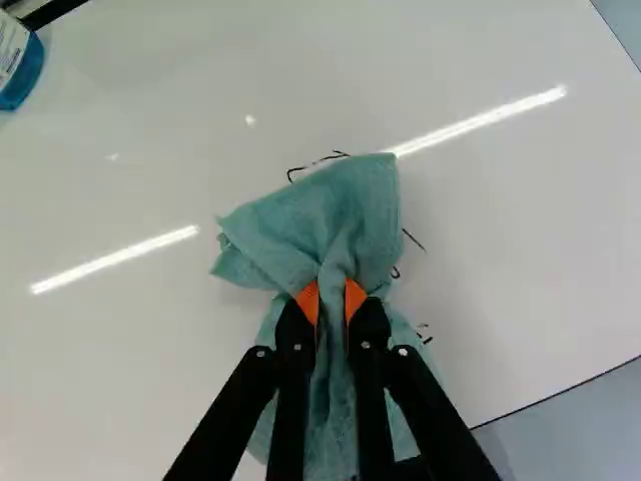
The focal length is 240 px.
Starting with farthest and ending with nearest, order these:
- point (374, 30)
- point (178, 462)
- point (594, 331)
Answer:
point (374, 30) → point (594, 331) → point (178, 462)

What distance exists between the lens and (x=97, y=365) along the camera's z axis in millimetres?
220

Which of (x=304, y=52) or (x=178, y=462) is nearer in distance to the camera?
(x=178, y=462)

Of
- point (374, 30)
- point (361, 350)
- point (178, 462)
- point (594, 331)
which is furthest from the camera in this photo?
point (374, 30)

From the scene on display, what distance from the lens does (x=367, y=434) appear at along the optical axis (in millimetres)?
87

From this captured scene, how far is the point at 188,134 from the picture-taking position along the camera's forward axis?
244 mm

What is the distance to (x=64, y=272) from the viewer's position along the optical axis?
0.776 ft

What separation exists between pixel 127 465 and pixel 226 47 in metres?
0.418

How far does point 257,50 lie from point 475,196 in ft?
0.872

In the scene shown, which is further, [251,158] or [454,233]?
[251,158]

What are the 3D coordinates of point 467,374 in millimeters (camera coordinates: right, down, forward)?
(113, 102, 194)

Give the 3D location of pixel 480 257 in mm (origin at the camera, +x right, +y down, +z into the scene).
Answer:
(131, 6, 205)

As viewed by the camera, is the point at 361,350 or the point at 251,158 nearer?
the point at 361,350

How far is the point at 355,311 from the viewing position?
125mm

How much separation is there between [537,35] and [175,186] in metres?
0.390

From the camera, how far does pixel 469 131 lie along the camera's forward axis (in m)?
0.219

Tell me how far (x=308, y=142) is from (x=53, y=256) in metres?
0.289

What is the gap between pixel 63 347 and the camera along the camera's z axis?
22.6cm

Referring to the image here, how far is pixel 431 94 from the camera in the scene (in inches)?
8.95

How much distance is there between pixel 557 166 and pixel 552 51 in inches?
4.76

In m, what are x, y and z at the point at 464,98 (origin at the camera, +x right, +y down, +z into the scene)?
(0.128, -0.143, 0.224)

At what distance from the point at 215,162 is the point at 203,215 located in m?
0.055

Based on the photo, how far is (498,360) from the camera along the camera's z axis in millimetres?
193
